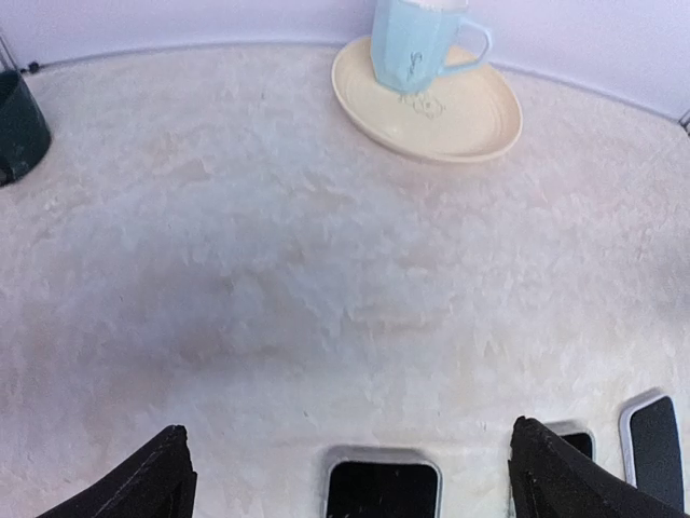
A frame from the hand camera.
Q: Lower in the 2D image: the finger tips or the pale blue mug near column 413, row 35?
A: the finger tips
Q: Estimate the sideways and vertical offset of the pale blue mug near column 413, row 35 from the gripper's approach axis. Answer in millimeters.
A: right 59, up 136
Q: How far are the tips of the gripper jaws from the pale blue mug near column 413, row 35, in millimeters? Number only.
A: 320
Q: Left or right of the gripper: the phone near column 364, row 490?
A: right
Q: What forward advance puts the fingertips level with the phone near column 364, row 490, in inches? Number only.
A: 2.4
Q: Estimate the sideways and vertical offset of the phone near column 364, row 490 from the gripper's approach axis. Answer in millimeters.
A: right 11, down 132
